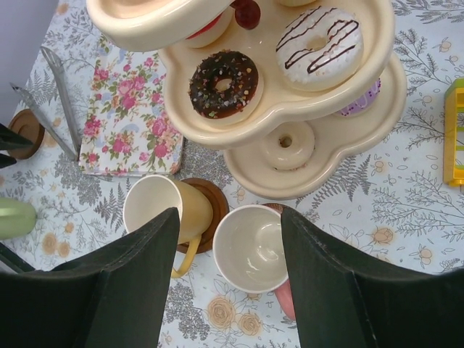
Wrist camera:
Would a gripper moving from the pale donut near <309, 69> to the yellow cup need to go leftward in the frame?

yes

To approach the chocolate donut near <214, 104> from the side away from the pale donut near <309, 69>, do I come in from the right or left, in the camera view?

left

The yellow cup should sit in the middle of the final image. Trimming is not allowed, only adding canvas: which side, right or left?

left

